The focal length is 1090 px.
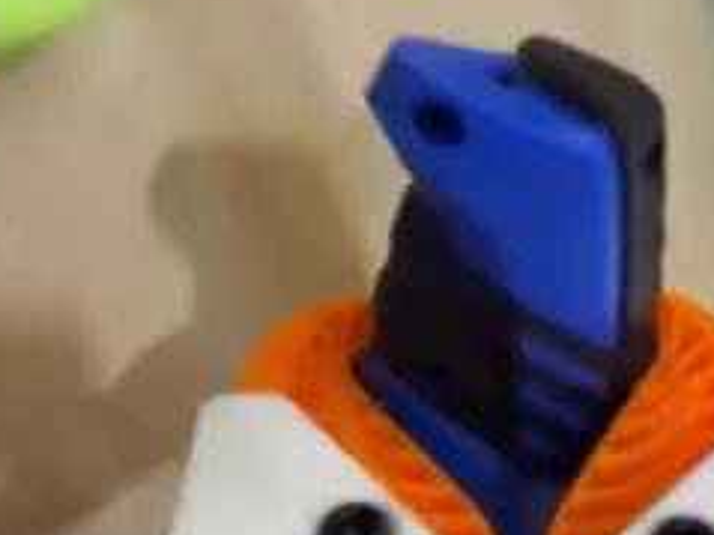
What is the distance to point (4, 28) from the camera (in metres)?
0.211

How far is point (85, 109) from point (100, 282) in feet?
0.121

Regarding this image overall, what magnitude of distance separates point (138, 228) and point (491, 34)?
123 mm

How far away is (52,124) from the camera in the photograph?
0.235m

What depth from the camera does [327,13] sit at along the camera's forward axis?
0.280m

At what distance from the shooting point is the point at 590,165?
149 millimetres

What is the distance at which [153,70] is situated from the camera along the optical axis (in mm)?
250

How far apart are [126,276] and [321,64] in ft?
0.246

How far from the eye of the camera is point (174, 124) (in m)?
0.252

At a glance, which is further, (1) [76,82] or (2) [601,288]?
(1) [76,82]

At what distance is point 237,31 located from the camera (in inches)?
10.38

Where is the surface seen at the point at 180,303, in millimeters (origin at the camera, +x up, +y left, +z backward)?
(-8, 38, -248)

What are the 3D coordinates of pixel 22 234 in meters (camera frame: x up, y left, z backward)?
(0.007, 0.066, -0.229)

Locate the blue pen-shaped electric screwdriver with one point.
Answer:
(515, 237)

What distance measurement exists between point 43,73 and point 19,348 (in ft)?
0.186

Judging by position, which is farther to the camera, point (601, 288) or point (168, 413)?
point (168, 413)

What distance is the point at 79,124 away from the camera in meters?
0.238
